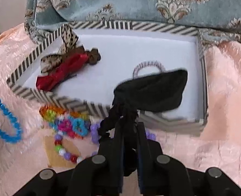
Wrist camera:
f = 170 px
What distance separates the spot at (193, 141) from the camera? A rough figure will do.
approx. 188 mm
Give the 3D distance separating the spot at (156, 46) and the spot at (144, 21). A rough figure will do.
approx. 92 mm
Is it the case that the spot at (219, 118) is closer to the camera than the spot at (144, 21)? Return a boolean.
true
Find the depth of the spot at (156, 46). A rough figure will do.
approx. 327 mm
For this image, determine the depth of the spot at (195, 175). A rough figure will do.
approx. 73 mm
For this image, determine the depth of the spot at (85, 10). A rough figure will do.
approx. 411 mm
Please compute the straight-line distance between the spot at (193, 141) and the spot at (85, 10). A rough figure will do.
approx. 416 mm
